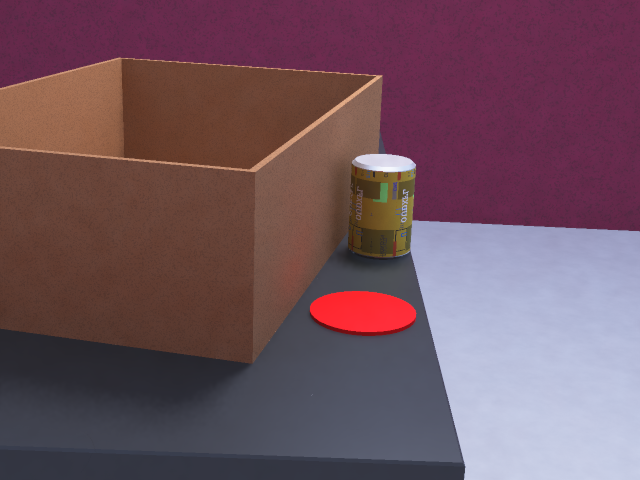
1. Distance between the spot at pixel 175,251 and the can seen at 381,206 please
329 mm
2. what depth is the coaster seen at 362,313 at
909 mm
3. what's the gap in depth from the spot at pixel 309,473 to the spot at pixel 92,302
158 mm
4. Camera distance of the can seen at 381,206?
1051 mm
